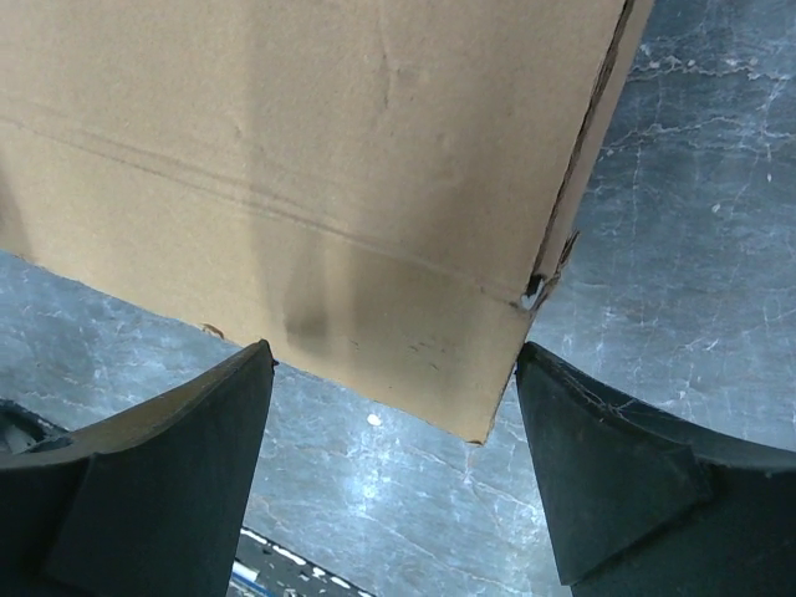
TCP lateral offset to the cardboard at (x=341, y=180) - 0.5 in to the left.
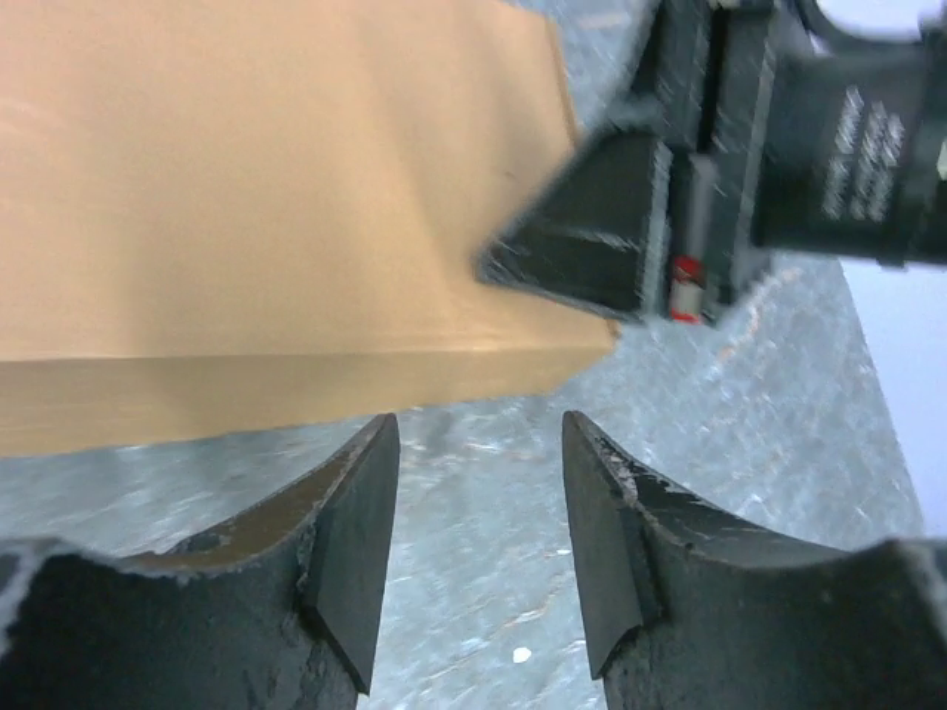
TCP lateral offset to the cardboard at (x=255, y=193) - 2.9 in to the left.
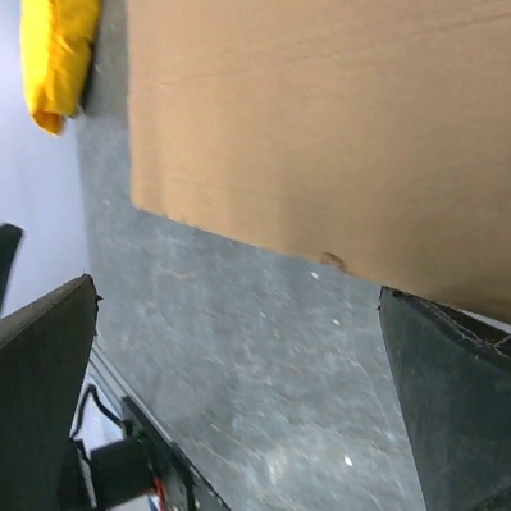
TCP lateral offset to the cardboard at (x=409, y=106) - 1.6 in to the right.
